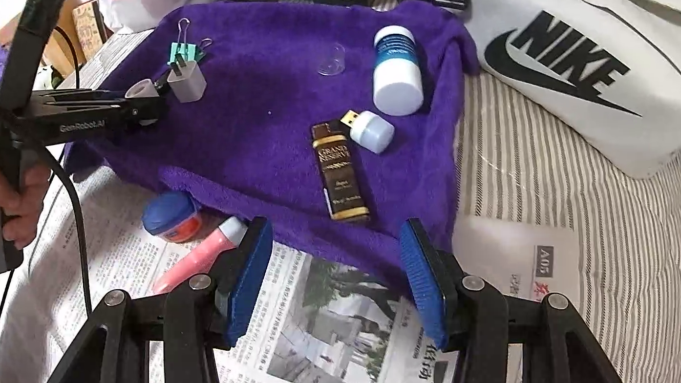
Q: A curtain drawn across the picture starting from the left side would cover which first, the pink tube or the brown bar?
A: The pink tube.
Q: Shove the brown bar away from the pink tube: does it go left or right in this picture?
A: Right.
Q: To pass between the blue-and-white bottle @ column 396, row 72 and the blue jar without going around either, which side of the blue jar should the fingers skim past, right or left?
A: Right.
